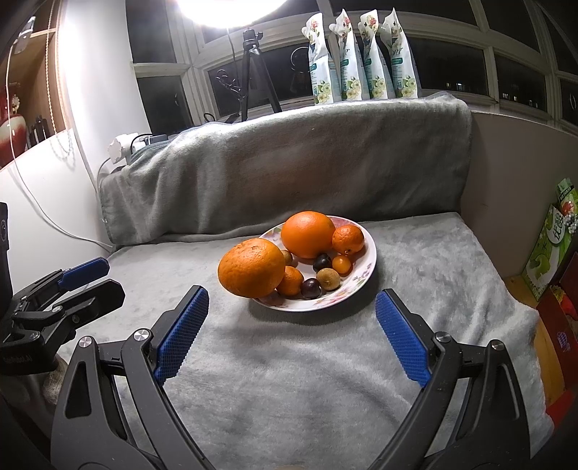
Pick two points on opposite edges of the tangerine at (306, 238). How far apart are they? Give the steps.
True size ≈ 6.3 cm
Edge pixels: (302, 257), (312, 211)
Size in pixels = √((312 − 302)² + (257 − 211)²) = 47 px
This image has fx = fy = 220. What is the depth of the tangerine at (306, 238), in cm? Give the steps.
Depth = focal length × true size ÷ size in pixels = 220 × 6.3 ÷ 47 = 29.5 cm
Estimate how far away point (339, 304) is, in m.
0.239
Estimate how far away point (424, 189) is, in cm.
31.2
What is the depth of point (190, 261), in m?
0.378
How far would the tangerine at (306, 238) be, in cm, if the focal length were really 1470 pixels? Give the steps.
Depth = focal length × true size ÷ size in pixels = 1470 × 6.3 ÷ 47 = 197.0 cm
